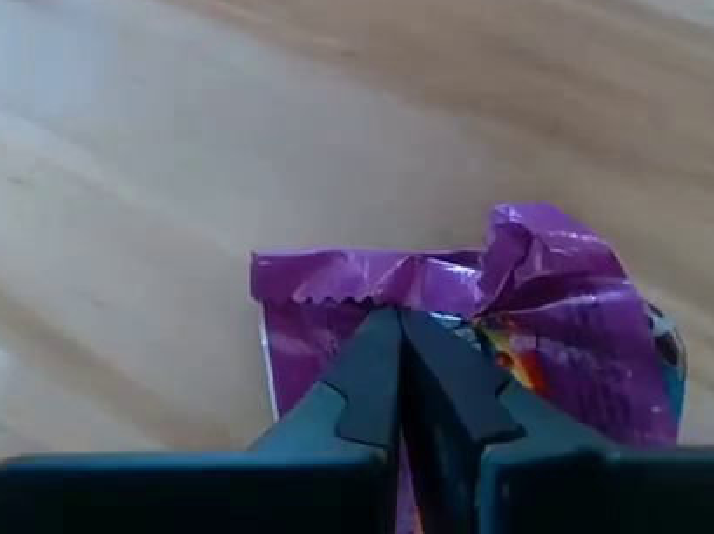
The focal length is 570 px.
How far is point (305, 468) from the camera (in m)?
0.035
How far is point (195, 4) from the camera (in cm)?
12.3
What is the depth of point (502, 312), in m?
0.098
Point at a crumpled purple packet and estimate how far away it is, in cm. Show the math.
Location: (549, 313)
Edge pixels: (258, 302), (675, 329)
Size in pixels = sqrt((675 - 258)^2 + (329 - 302)^2) = 418 px
True size: about 7.5 cm
Distance = focal length * true size / size in pixels = 570 * 7.5 / 418 = 10.2 cm
